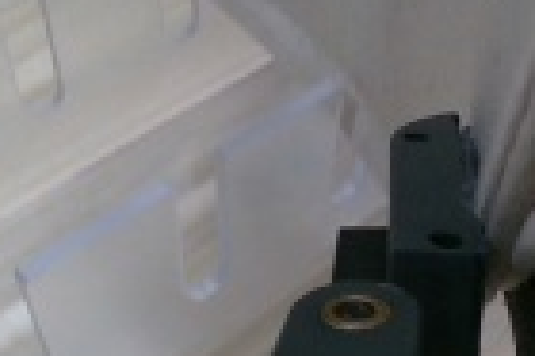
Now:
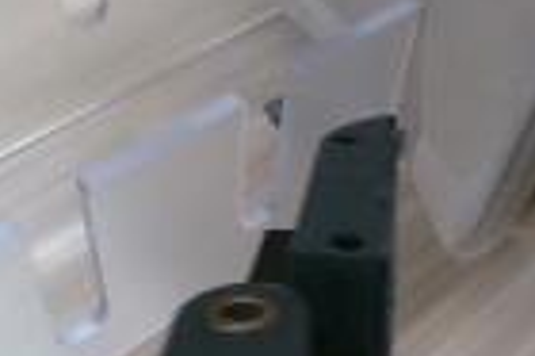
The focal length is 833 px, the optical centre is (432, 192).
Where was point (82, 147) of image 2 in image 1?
[44, 221]
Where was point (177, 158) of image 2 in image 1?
[115, 246]
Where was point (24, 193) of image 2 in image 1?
out of view
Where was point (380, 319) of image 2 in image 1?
on the gripper
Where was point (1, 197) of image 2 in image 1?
out of view
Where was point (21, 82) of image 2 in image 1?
out of view
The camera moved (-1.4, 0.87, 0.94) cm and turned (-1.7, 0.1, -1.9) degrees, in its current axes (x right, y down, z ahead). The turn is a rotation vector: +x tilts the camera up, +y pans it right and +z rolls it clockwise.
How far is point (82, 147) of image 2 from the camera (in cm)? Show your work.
Match in image 1: (44, 221)
Lens distortion: small
With the camera's turn undone = (44, 221) rotated by (1.7, -0.1, 1.9) degrees = (42, 183)
Disparity in x = 42 - 82 = -40 px
Pixels from centre = 42 - 432 = -390 px
Depth = (focal length * move right - pixels from centre * move ahead) / disparity = (833 * (-1.4) - (-390) * 0.94) / (-40) = (-1166.2 - (-366.6)) / (-40) = -799.6 / (-40) = 20.0 cm
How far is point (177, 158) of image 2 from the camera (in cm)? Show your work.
Match in image 1: (115, 246)
Lens distortion: small
With the camera's turn undone = (115, 246) rotated by (1.7, -0.1, 1.9) degrees = (113, 211)
Disparity in x = 113 - 177 = -64 px
Pixels from centre = 113 - 432 = -319 px
Depth = (focal length * move right - pixels from centre * move ahead) / disparity = (833 * (-1.4) - (-319) * 0.94) / (-64) = (-1166.2 - (-299.86)) / (-64) = -866.34 / (-64) = 13.5 cm
